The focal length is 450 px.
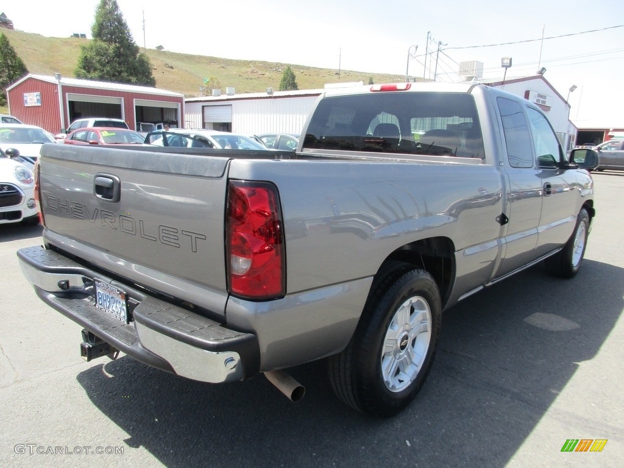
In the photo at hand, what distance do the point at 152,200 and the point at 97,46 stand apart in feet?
197

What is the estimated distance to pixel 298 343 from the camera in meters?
2.00

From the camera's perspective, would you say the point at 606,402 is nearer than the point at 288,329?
No

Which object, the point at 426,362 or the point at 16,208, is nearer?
the point at 426,362

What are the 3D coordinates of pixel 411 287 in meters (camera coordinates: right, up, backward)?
(0.55, -0.30, -2.48)

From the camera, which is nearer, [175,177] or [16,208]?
[175,177]

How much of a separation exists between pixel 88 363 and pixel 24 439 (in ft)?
2.78

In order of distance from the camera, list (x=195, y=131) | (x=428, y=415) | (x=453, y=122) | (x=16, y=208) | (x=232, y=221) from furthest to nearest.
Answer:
(x=195, y=131), (x=16, y=208), (x=453, y=122), (x=428, y=415), (x=232, y=221)

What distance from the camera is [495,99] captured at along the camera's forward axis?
3.45 meters

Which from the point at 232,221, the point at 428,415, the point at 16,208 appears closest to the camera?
the point at 232,221

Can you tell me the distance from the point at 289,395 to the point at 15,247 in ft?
19.1

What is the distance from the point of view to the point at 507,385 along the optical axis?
9.97ft

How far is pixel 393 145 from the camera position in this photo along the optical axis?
374cm

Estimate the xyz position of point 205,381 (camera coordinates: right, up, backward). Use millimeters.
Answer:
(-449, -620, -1873)

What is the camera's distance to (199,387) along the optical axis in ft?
9.62

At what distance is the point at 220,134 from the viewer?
11633mm

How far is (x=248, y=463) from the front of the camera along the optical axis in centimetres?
225

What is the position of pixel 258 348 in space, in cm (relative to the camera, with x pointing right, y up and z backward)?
(-22, -48, -186)

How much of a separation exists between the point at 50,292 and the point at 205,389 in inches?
44.0

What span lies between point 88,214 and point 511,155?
3.06 metres

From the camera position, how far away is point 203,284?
1.99m

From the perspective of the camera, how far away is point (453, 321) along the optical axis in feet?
13.5

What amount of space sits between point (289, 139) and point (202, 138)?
12.4 feet
